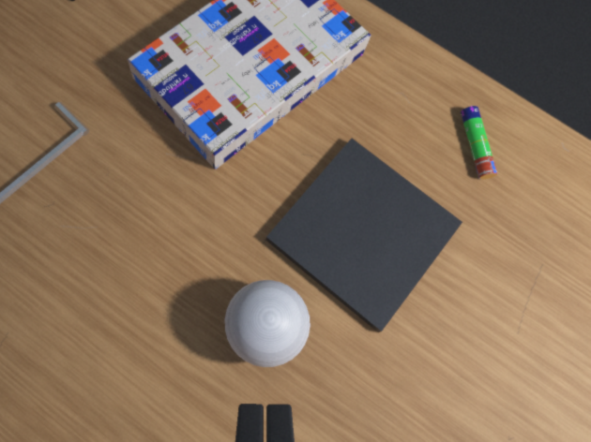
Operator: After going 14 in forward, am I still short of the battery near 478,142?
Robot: no
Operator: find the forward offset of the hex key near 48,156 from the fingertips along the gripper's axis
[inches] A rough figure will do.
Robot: around 7 in
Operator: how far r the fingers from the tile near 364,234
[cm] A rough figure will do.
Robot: around 17 cm
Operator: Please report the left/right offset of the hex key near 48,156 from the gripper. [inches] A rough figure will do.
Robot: left by 5 in
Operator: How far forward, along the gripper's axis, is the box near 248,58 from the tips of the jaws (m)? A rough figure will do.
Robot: around 0.19 m
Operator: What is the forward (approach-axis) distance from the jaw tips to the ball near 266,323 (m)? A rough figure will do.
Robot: around 0.11 m
